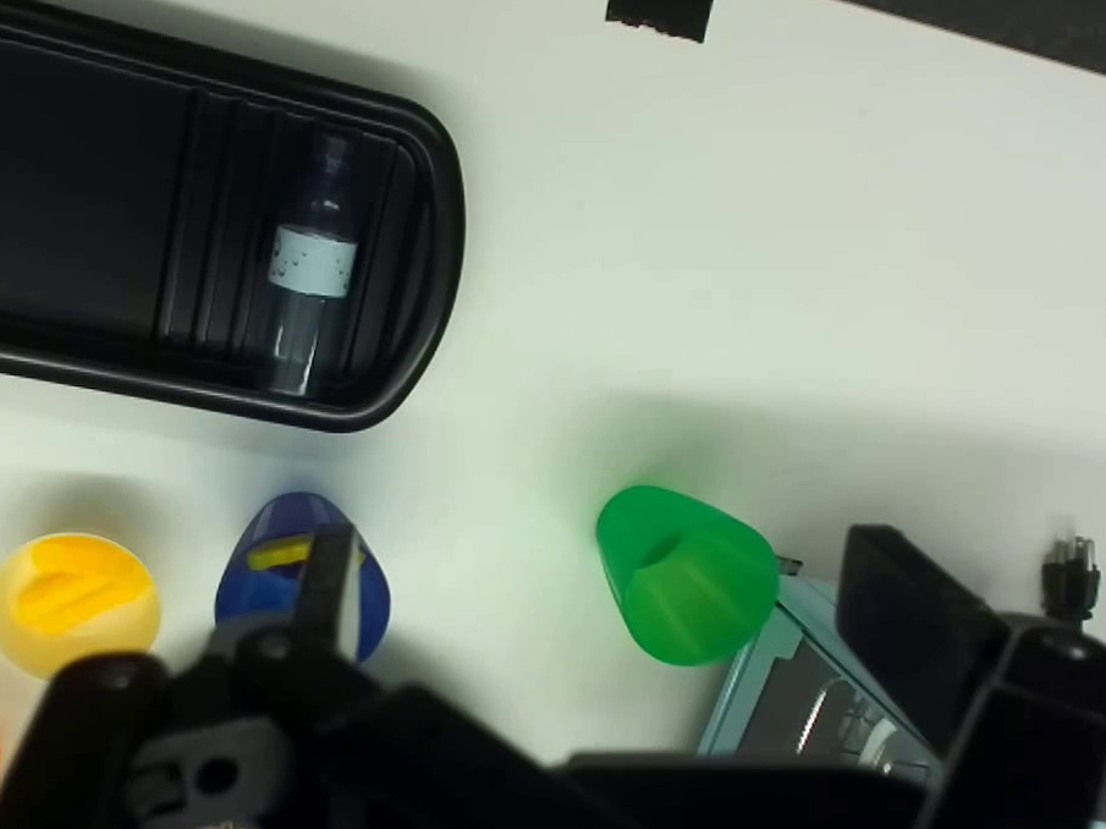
Looking at the picture, what's the actual width of the bottle?
=> 35 millimetres or so.
distance from camera to the bottle?
=> The camera is 389 millimetres from the bottle.
I'd like the real length of the bottle, please.
=> That's around 118 millimetres.
